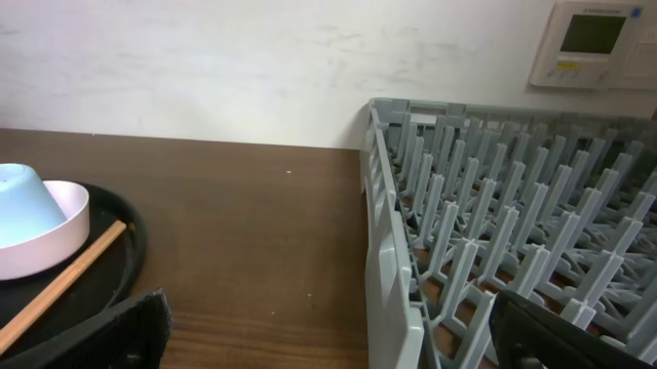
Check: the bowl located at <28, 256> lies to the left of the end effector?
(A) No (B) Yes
(B) Yes
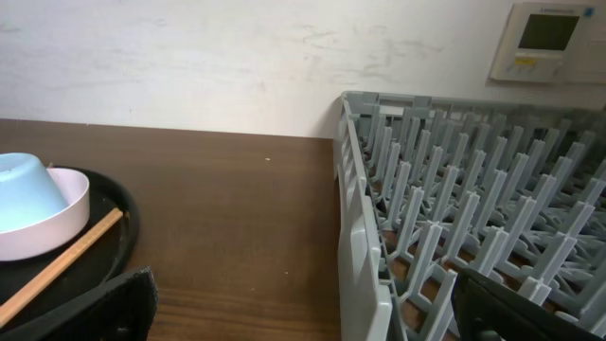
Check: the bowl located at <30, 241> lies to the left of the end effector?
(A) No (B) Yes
(B) Yes
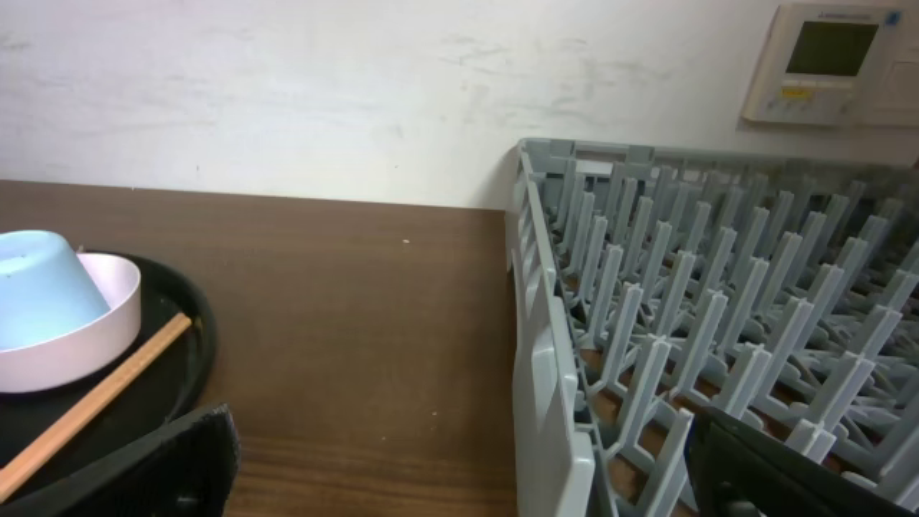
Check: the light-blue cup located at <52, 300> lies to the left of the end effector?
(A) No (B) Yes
(B) Yes
